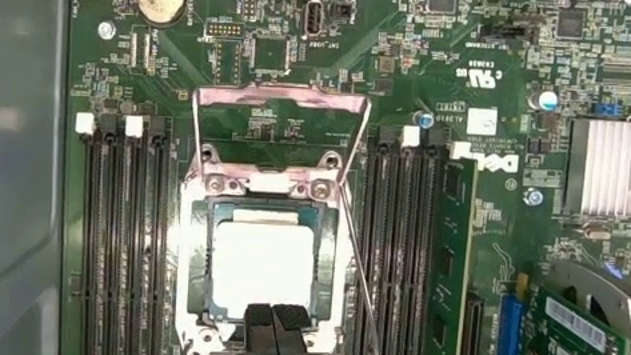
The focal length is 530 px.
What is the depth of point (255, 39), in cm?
23.4
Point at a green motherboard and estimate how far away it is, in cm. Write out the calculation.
Location: (420, 100)
Endpoints: (67, 163), (578, 165)
Apparent span = √((578 − 67)² + (165 − 163)²) = 511 px
Physical span ≈ 22.8 cm
Distance from the camera = focal length × physical span ÷ apparent span = 530 × 22.8 ÷ 511 = 23.6 cm
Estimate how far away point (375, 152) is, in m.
0.233
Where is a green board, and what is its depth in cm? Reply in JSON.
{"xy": [406, 40], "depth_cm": 23.4}
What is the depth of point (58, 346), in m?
0.245
